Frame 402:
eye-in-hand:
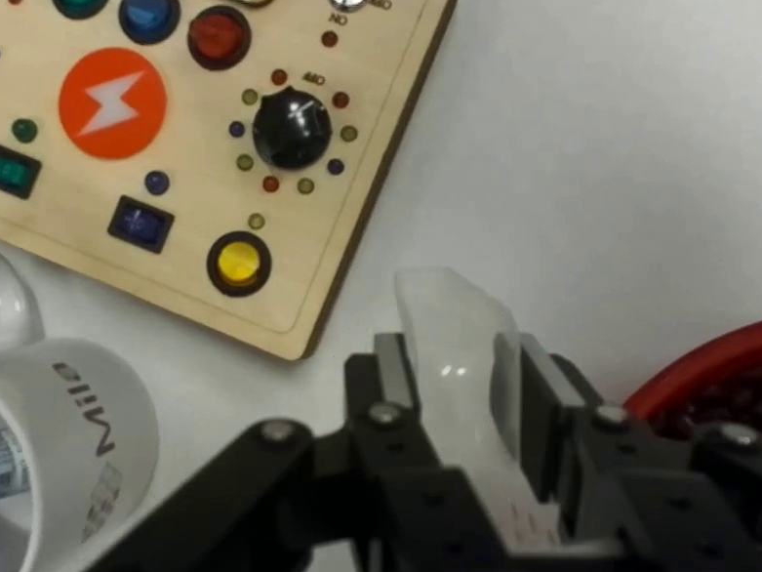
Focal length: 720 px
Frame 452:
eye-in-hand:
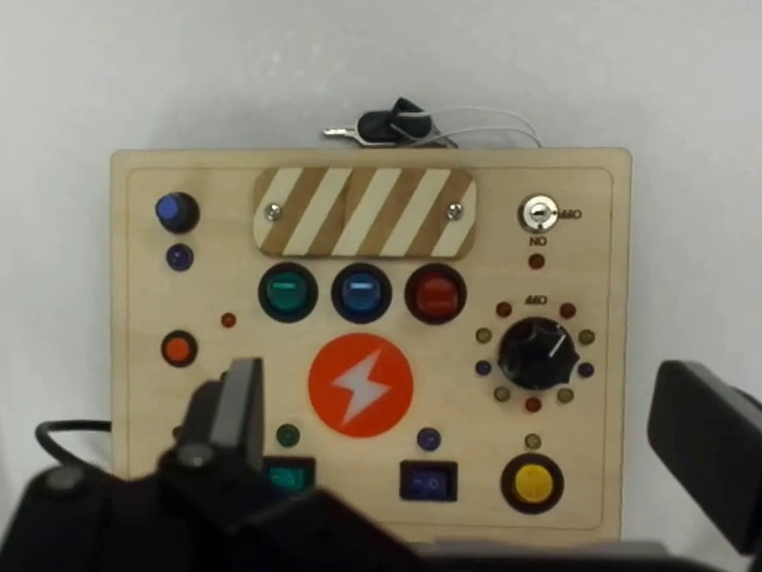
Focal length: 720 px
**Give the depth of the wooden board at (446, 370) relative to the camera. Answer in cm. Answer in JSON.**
{"result_cm": 26.9}

